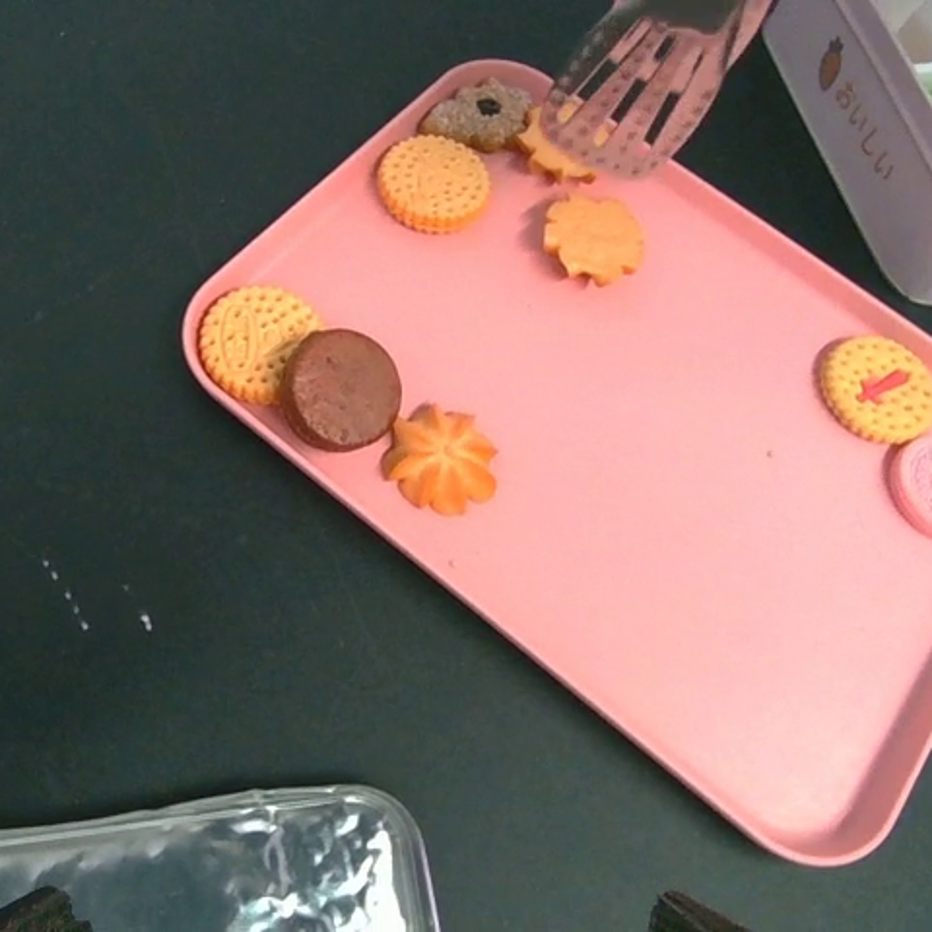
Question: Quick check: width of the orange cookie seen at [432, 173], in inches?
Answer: 1.9

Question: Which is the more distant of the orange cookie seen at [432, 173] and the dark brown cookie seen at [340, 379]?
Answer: orange cookie

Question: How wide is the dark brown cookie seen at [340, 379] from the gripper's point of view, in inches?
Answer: 1.7

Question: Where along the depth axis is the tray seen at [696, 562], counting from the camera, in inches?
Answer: 12.4

